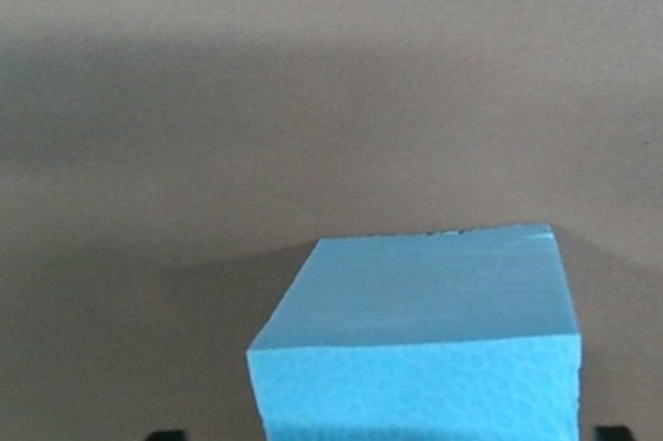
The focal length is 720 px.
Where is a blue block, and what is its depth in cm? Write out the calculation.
Location: (418, 358)
Edges: (265, 429), (576, 418)
Size in the image = sqrt((576 - 265)**2 + (429 - 418)**2) = 311 px
Actual size ~ 5.4 cm
Depth = focal length * actual size / size in the image = 720 * 5.4 / 311 = 12.5 cm
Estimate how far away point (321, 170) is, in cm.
17.9
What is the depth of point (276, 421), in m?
0.126
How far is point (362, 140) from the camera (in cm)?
17.6
